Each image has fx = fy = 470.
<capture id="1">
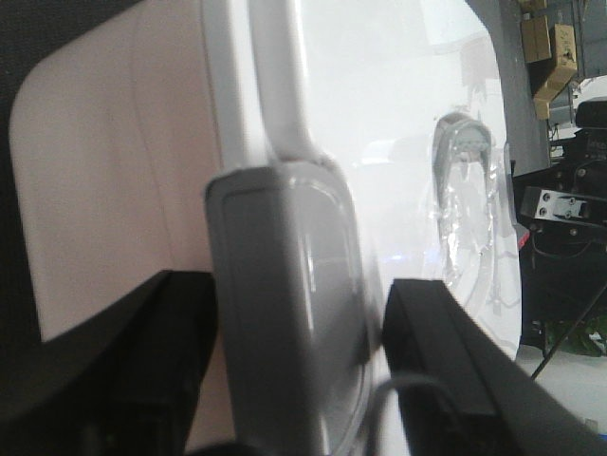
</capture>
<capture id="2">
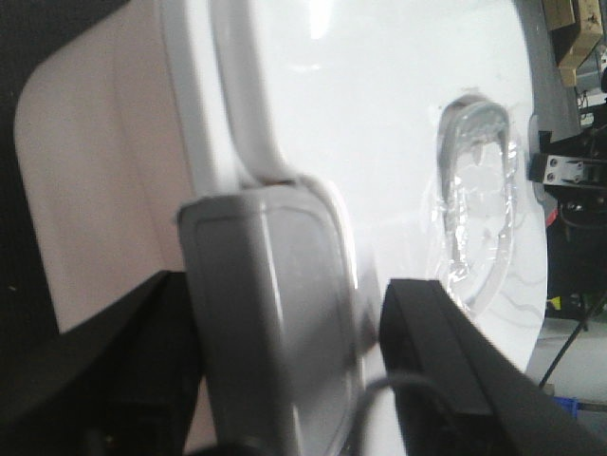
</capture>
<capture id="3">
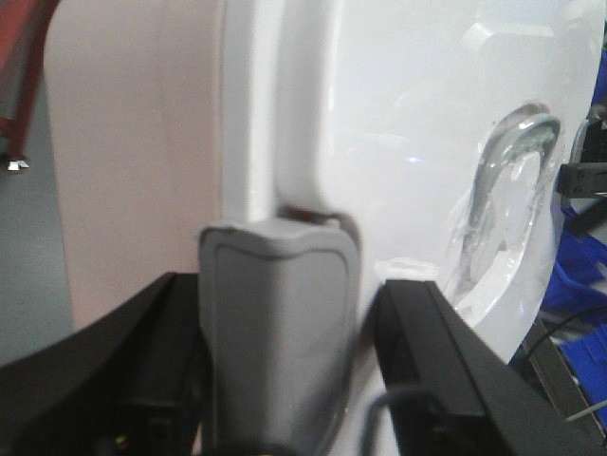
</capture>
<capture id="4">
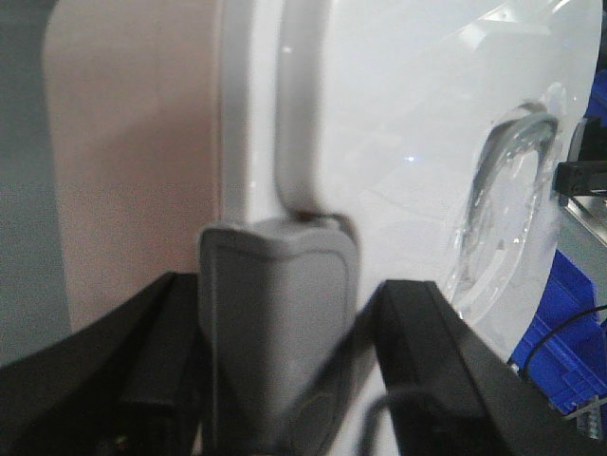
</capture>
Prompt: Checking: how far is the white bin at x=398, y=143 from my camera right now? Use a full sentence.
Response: Relative to the camera, the white bin at x=398, y=143 sits at a depth of 116mm.

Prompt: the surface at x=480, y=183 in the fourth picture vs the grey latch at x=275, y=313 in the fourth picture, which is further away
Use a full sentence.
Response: Out of the surface at x=480, y=183 in the fourth picture and the grey latch at x=275, y=313 in the fourth picture, the one further from the camera is the surface at x=480, y=183 in the fourth picture.

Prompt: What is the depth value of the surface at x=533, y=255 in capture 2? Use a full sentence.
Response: By my estimate, the surface at x=533, y=255 in capture 2 is 289mm from the camera.

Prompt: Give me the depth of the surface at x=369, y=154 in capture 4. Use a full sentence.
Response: In camera coordinates, the surface at x=369, y=154 in capture 4 has a depth of 105mm.

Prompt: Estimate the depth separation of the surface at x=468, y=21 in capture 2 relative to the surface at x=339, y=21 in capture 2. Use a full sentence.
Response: The additional distance from the camera to the surface at x=468, y=21 in capture 2, beyond the surface at x=339, y=21 in capture 2, is 81mm.

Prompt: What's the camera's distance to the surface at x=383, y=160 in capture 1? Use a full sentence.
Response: The camera is separated from the surface at x=383, y=160 in capture 1 by 146mm.

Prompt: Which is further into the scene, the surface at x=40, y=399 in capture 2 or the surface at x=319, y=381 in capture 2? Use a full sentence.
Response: Out of the surface at x=40, y=399 in capture 2 and the surface at x=319, y=381 in capture 2, the one further from the camera is the surface at x=319, y=381 in capture 2.

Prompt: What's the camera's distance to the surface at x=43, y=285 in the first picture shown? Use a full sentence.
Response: The range from the camera to the surface at x=43, y=285 in the first picture shown is 143mm.

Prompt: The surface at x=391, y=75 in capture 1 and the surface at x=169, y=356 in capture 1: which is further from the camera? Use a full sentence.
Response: In terms of distance to the camera, between the surface at x=391, y=75 in capture 1 and the surface at x=169, y=356 in capture 1 the larger belongs to the surface at x=391, y=75 in capture 1.

